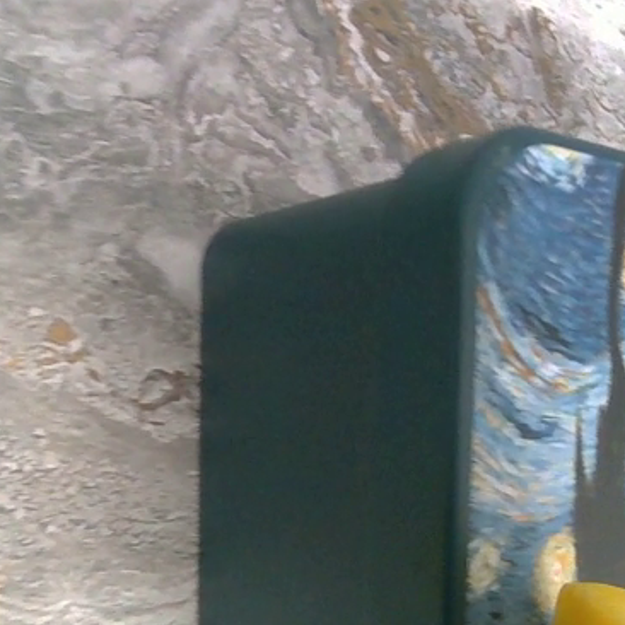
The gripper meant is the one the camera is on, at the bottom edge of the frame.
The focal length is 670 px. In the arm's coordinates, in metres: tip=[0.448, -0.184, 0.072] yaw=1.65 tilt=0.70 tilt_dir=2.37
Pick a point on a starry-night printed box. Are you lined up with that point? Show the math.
Starry-night printed box: pixel (497, 367)
Where the gripper would land if lowered vertically: (119, 536)
Error right in the image ≈ 0.022 m
Error up in the image ≈ 0.034 m
Image right, in the arm's axes = (cos(yaw), sin(yaw)) = (cos(1.65), sin(1.65)) = (-0.079, 0.997)
Image up, in the arm's axes = (-sin(yaw), cos(yaw)) = (-0.997, -0.079)
Move = error right · image right + error up · image up = 0.022 · (-0.079, 0.997) + 0.034 · (-0.997, -0.079) = (-0.036, 0.019) m
Target = tip + move = (0.448, -0.184) + (-0.036, 0.019) = (0.412, -0.165) m
Length of the move = √((-0.036)² + 0.019²) = 0.041 m
Lined up (within 0.02 m)? 0.041 ≥ 0.02, so no
